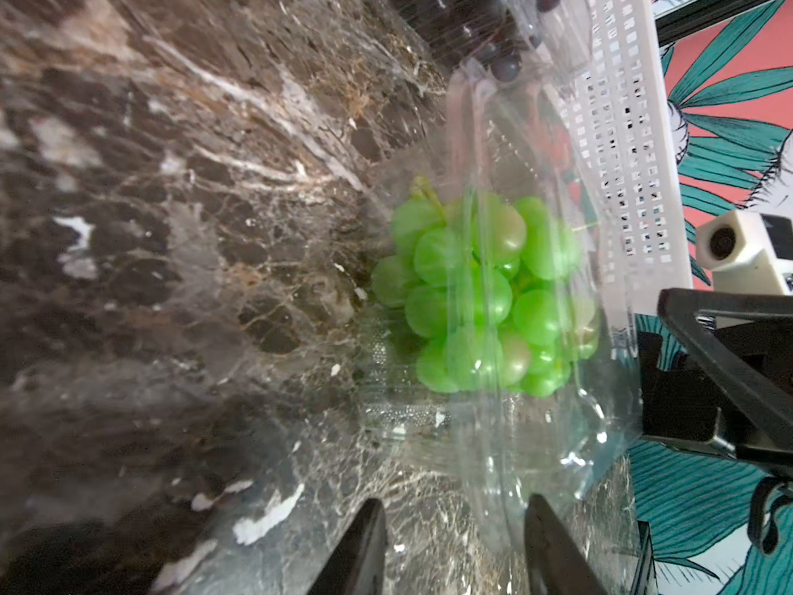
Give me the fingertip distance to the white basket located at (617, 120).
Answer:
13.8 in.
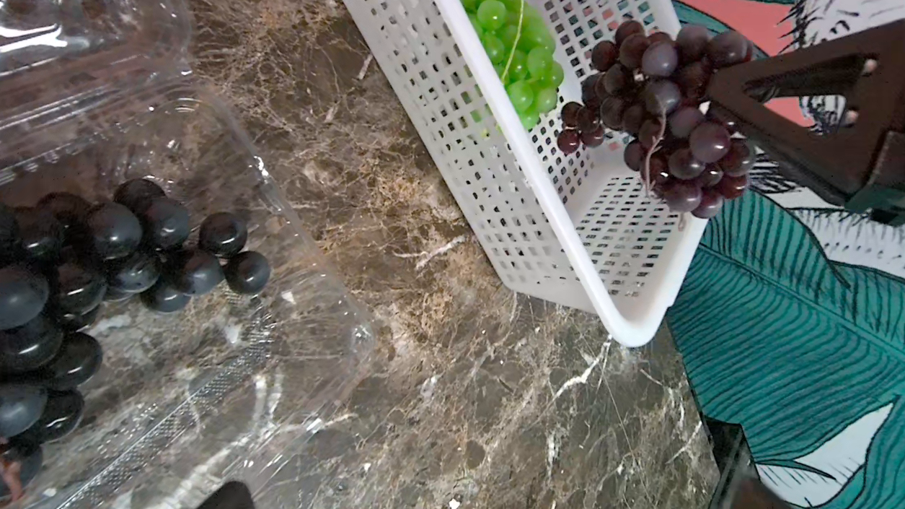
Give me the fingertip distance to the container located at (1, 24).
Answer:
9.9 in.
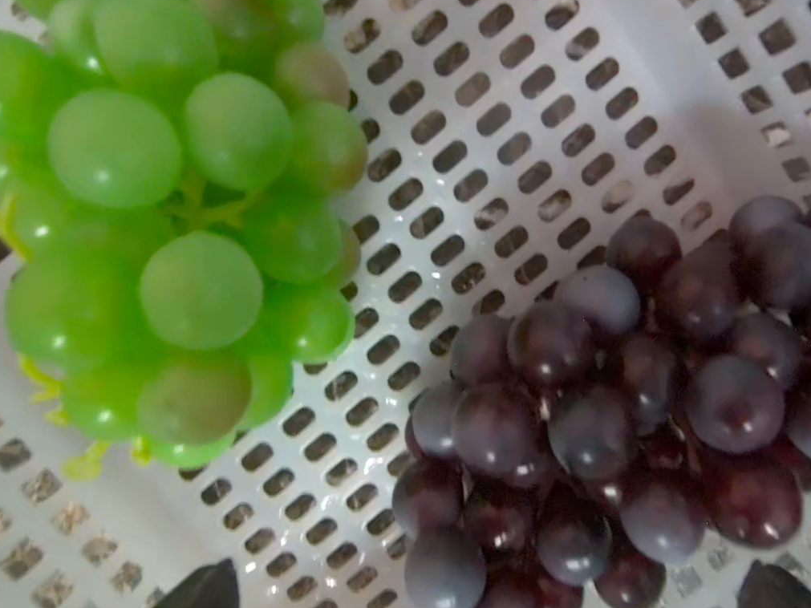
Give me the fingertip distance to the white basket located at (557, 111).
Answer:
4.6 in.
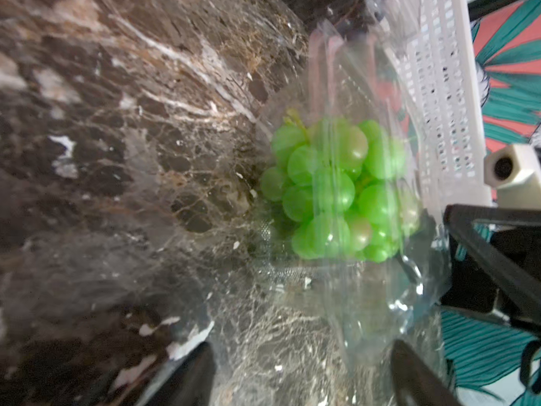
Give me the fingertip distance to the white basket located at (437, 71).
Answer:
14.0 in.
